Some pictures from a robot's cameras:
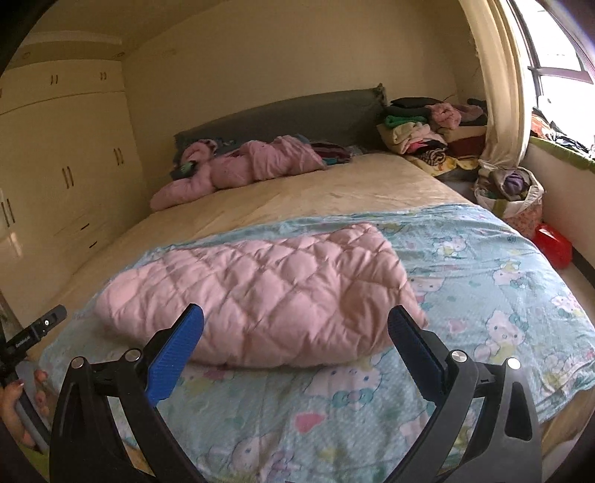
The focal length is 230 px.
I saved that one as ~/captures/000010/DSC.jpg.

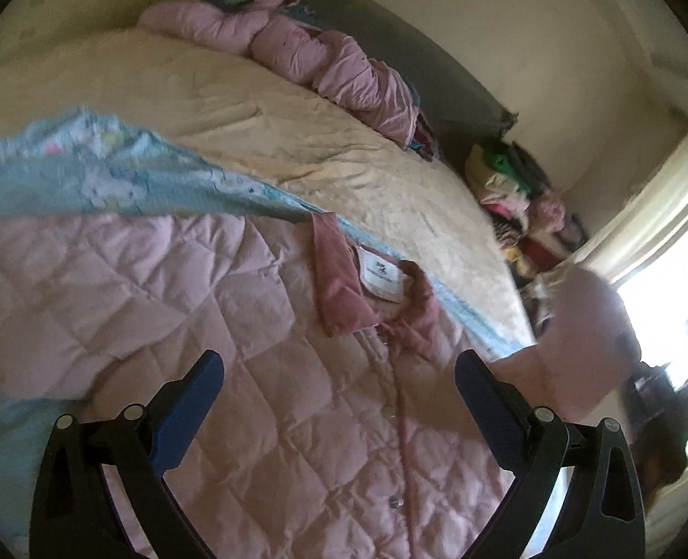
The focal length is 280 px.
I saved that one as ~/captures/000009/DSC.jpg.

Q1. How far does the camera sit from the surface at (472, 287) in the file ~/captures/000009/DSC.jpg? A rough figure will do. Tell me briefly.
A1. Approximately 0.7 m.

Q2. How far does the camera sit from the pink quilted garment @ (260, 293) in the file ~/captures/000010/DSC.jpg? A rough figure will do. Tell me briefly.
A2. Estimated at 0.3 m.

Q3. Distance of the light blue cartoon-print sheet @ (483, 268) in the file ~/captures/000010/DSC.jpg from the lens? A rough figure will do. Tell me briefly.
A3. Approximately 0.4 m.

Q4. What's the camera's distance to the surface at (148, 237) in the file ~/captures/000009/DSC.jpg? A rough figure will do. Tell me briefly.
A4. 0.2 m, roughly.

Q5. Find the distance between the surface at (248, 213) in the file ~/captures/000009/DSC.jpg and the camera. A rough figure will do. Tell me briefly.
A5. Approximately 0.4 m.

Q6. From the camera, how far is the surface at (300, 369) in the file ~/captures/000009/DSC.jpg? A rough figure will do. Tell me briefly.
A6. Its depth is about 0.3 m.

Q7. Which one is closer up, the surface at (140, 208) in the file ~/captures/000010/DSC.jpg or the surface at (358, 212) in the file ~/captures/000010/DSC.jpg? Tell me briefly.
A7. The nearer one is the surface at (358, 212) in the file ~/captures/000010/DSC.jpg.

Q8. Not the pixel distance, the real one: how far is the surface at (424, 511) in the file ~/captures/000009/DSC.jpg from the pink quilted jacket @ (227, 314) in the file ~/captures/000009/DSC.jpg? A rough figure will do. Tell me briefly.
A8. I'd say 0.3 m.

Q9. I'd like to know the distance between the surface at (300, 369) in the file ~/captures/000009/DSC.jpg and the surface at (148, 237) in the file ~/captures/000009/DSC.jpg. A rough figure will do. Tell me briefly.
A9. Around 0.2 m, point to point.

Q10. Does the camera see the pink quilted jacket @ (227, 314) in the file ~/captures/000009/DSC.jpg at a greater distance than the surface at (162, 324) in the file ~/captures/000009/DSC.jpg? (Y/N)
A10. Y

